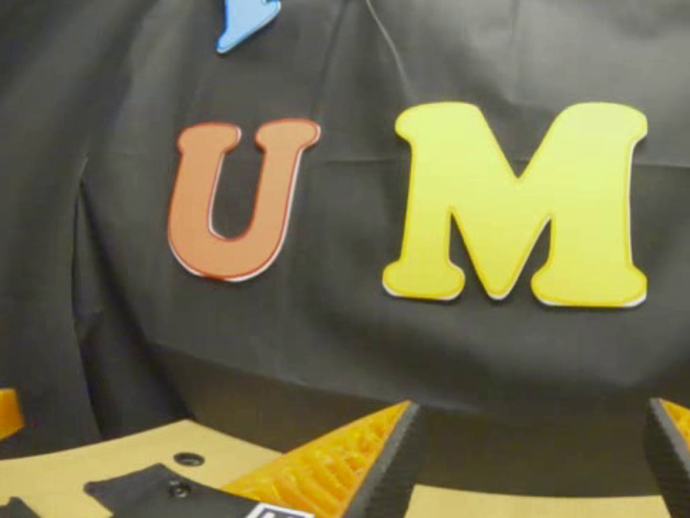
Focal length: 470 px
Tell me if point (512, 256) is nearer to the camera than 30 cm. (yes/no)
no
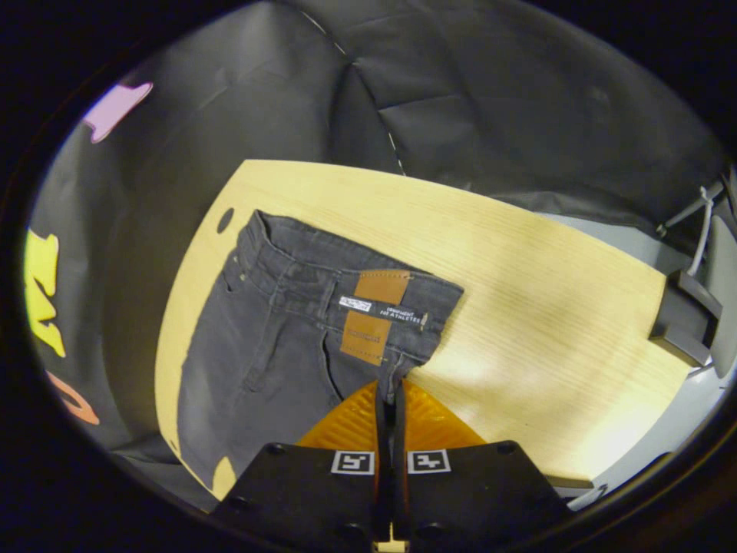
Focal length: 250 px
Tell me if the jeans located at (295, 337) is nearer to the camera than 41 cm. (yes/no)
yes
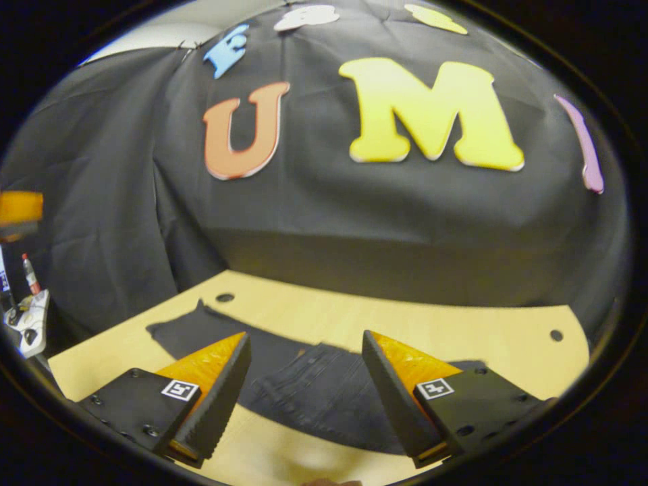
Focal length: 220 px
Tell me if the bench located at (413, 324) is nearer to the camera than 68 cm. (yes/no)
yes
